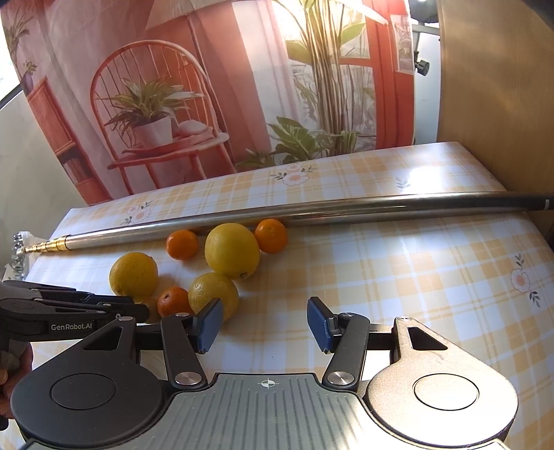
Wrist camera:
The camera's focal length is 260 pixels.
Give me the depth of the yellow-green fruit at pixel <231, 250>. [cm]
23.7
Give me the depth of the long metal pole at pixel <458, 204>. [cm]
23.8
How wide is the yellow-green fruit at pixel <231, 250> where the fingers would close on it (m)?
0.054
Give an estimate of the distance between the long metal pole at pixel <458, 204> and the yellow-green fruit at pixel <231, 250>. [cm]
26.2
